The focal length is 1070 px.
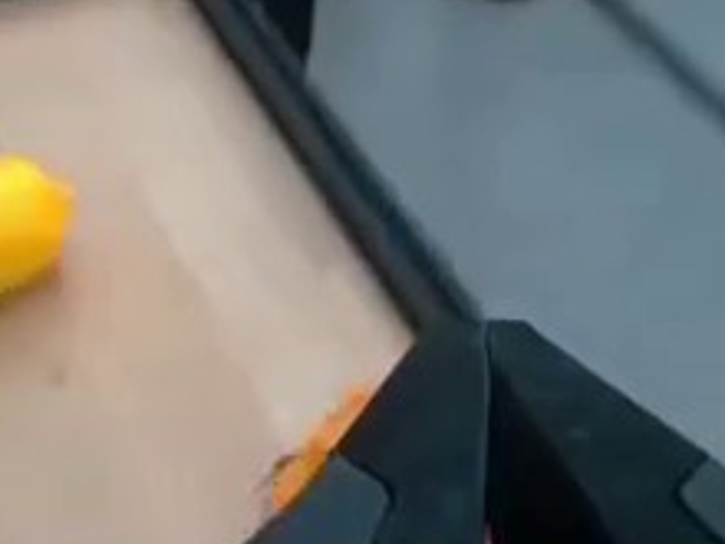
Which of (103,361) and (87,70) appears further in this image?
(87,70)

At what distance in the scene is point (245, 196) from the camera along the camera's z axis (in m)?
0.445

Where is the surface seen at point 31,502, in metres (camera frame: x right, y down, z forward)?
(-0.105, 0.073, 0.348)

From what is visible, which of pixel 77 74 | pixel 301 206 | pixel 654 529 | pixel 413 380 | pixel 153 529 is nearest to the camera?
pixel 654 529

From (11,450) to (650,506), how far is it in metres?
0.323

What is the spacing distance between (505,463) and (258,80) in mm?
407

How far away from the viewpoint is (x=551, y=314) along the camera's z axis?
1.509 meters

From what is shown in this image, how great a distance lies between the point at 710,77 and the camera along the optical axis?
1908mm

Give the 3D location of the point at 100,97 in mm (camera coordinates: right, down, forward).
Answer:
(-117, -79, 477)

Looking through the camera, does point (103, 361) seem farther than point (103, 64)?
No

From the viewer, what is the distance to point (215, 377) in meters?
0.385

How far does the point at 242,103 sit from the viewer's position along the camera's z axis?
0.482 m

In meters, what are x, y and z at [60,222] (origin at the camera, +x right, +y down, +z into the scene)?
(-0.111, -0.019, 0.395)

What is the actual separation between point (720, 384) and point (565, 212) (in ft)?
1.168

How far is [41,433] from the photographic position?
0.364 m

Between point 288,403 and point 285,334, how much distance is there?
3.1cm

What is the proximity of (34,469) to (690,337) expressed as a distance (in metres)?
1.282

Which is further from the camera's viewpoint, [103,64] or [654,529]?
[103,64]

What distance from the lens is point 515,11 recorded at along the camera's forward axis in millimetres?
2001

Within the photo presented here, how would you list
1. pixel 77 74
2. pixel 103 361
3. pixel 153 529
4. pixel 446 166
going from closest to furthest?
pixel 153 529, pixel 103 361, pixel 77 74, pixel 446 166

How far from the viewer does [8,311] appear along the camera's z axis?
396mm

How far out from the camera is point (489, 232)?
160.6 centimetres

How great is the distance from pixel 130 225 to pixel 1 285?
0.060m
